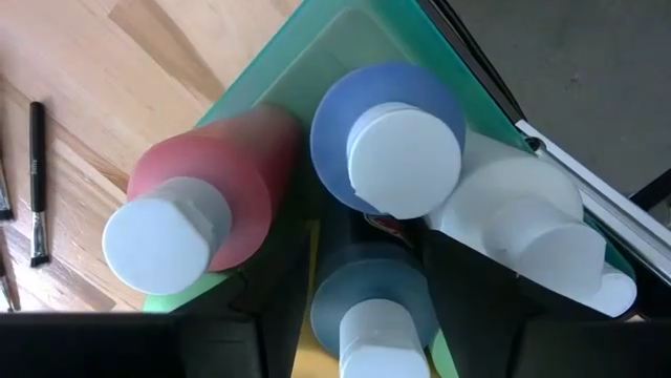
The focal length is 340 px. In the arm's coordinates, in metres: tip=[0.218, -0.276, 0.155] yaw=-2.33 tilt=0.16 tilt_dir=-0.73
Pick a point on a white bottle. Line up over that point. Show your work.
White bottle: at (524, 214)
Going straight down, the gripper lands at: (367, 242)
Gap right in the picture ≈ 0.044 m
Gap up in the picture ≈ 0.015 m
Picture right, in the arm's axes = (cos(yaw), sin(yaw)) = (cos(-2.33), sin(-2.33)) = (-0.688, -0.725)
Picture up, in the arm's axes = (-sin(yaw), cos(yaw)) = (0.725, -0.688)
Move = gap right × picture right + gap up × picture up = 0.044 × (-0.688, -0.725) + 0.015 × (0.725, -0.688) = (-0.019, -0.042) m
Goal = tip + move = (0.218, -0.276) + (-0.019, -0.042) = (0.199, -0.318) m
Distance to move = √((-0.019)² + (-0.042)²) = 0.046 m
Lined up before moving (within 0.02 m)? 0.046 ≥ 0.02, so no
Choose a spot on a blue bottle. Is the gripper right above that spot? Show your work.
Blue bottle: at (369, 299)
Going straight down, the gripper lands at: (367, 242)
Gap right in the picture ≈ 0.000 m
Gap up in the picture ≈ -0.016 m
Picture right, in the arm's axes = (cos(yaw), sin(yaw)) = (cos(-2.33), sin(-2.33)) = (-0.688, -0.725)
Picture up, in the arm's axes = (-sin(yaw), cos(yaw)) = (0.725, -0.688)
Move = gap right × picture right + gap up × picture up = 0.000 × (-0.688, -0.725) + (-0.016) × (0.725, -0.688) = (-0.012, 0.011) m
Goal = tip + move = (0.218, -0.276) + (-0.012, 0.011) = (0.206, -0.265) m
Distance to move = √((-0.012)² + 0.011²) = 0.016 m
Lined up (within 0.02 m)? 0.016 < 0.02, so yes
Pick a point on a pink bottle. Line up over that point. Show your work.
Pink bottle: at (225, 183)
Going straight down, the gripper lands at: (367, 242)
Gap right in the picture ≈ -0.043 m
Gap up in the picture ≈ 0.024 m
Picture right, in the arm's axes = (cos(yaw), sin(yaw)) = (cos(-2.33), sin(-2.33)) = (-0.688, -0.725)
Picture up, in the arm's axes = (-sin(yaw), cos(yaw)) = (0.725, -0.688)
Move = gap right × picture right + gap up × picture up = -0.043 × (-0.688, -0.725) + 0.024 × (0.725, -0.688) = (0.047, 0.015) m
Goal = tip + move = (0.218, -0.276) + (0.047, 0.015) = (0.265, -0.261) m
Distance to move = √(0.047² + 0.015²) = 0.049 m
Lined up before moving (within 0.02 m)? 0.049 ≥ 0.02, so no
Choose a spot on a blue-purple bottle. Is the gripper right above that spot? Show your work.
Blue-purple bottle: at (388, 130)
Going straight down, the gripper lands at: (367, 242)
Gap right in the picture ≈ 0.003 m
Gap up in the picture ≈ 0.039 m
Picture right, in the arm's axes = (cos(yaw), sin(yaw)) = (cos(-2.33), sin(-2.33)) = (-0.688, -0.725)
Picture up, in the arm's axes = (-sin(yaw), cos(yaw)) = (0.725, -0.688)
Move = gap right × picture right + gap up × picture up = 0.003 × (-0.688, -0.725) + 0.039 × (0.725, -0.688) = (0.026, -0.029) m
Goal = tip + move = (0.218, -0.276) + (0.026, -0.029) = (0.244, -0.305) m
Distance to move = √(0.026² + (-0.029)²) = 0.039 m
Lined up (within 0.02 m)? 0.039 ≥ 0.02, so no
